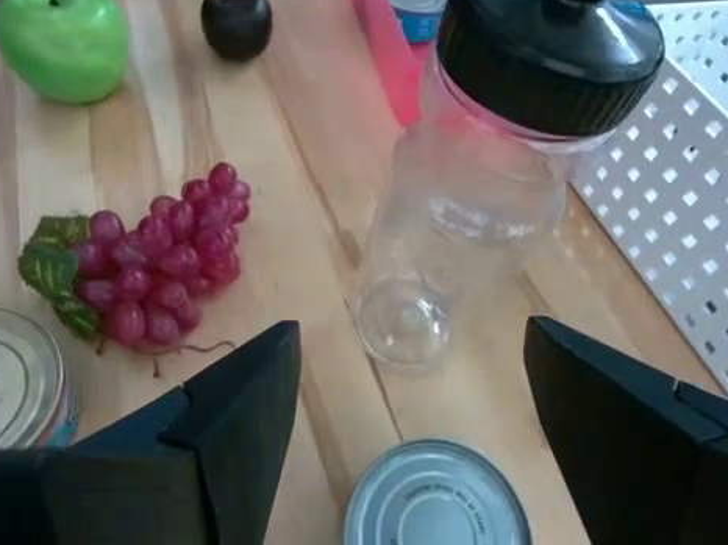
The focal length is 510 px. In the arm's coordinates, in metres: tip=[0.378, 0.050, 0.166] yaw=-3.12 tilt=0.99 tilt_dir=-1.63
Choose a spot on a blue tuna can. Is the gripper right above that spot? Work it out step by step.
Blue tuna can: pixel (436, 491)
Going straight down, the gripper lands at: (359, 492)
Error right in the image: about 0.035 m
Error up in the image: about 0.001 m
Image right, in the arm's axes = (cos(yaw), sin(yaw)) = (cos(-3.12), sin(-3.12)) = (-1.000, -0.022)
Image up, in the arm's axes = (-sin(yaw), cos(yaw)) = (0.022, -1.000)
Move = error right * image right + error up * image up = 0.035 * (-1.000, -0.022) + 0.001 * (0.022, -1.000) = (-0.035, -0.002) m
Goal = tip + move = (0.378, 0.050) + (-0.035, -0.002) = (0.343, 0.048) m
Distance to move = sqrt((-0.035)^2 + (-0.002)^2) = 0.035 m
Lined up (within 0.02 m)? 0.035 >= 0.02, so no
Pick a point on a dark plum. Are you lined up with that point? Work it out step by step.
Dark plum: pixel (236, 21)
Going straight down, the gripper lands at: (359, 492)
Error right in the image: about -0.105 m
Error up in the image: about 0.331 m
Image right, in the arm's axes = (cos(yaw), sin(yaw)) = (cos(-3.12), sin(-3.12)) = (-1.000, -0.022)
Image up, in the arm's axes = (-sin(yaw), cos(yaw)) = (0.022, -1.000)
Move = error right * image right + error up * image up = -0.105 * (-1.000, -0.022) + 0.331 * (0.022, -1.000) = (0.112, -0.329) m
Goal = tip + move = (0.378, 0.050) + (0.112, -0.329) = (0.490, -0.279) m
Distance to move = sqrt(0.112^2 + (-0.329)^2) = 0.348 m
Lined up (within 0.02 m)? 0.348 >= 0.02, so no
